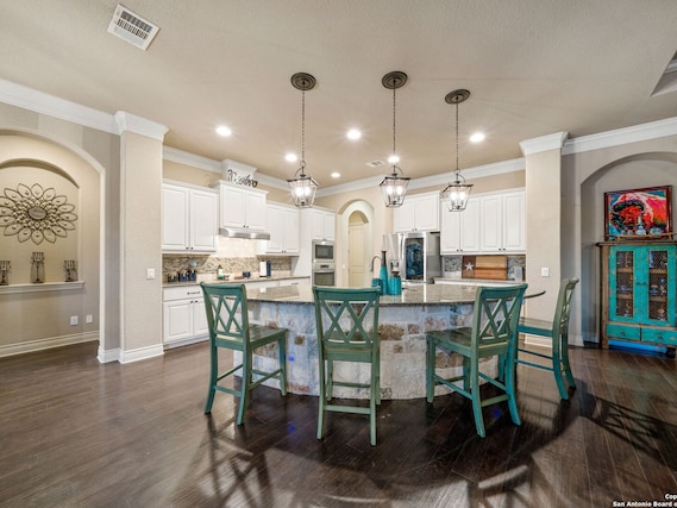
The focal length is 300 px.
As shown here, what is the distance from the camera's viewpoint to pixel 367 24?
219 cm

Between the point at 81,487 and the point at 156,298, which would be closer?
the point at 81,487

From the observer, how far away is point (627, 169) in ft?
14.2

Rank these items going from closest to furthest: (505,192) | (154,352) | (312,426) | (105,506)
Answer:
(105,506) → (312,426) → (154,352) → (505,192)

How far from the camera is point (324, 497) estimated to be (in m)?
1.53

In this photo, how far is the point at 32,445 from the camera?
76.7 inches

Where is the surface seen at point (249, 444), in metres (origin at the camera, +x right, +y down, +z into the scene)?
(-0.58, 1.24, 1.98)

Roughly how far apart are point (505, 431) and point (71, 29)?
4.28m

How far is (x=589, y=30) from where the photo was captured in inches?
89.4

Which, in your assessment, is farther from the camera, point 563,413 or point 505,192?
point 505,192

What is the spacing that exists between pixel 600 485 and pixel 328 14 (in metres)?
3.26

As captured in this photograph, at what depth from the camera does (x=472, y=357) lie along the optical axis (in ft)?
6.89

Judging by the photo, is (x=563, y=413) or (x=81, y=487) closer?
(x=81, y=487)

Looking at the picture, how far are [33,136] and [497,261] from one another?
6571mm

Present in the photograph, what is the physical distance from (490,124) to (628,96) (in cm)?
128

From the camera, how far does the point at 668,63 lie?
2.67 m

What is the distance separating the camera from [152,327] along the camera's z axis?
3.78 metres

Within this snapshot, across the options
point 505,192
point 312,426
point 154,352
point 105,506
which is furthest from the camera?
point 505,192

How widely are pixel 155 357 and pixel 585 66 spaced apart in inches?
213

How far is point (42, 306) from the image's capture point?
4092 millimetres

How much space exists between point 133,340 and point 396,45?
4.13 m

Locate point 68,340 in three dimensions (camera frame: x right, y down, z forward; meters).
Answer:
(-3.87, 1.24, 4.31)

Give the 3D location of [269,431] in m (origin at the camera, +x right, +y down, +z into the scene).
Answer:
(-0.48, 1.24, 2.12)
